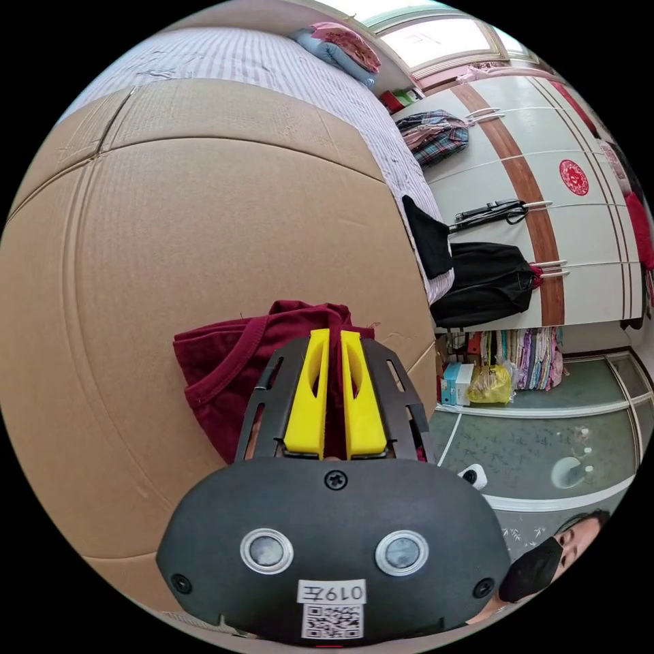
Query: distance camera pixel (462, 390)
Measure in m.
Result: approximately 2.09m
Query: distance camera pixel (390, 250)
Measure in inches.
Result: approximately 20in
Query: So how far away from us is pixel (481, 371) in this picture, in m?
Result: approximately 2.07m
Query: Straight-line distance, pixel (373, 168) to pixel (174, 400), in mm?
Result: approximately 854mm
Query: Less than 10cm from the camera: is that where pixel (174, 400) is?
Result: no
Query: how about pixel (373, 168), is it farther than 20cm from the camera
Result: yes
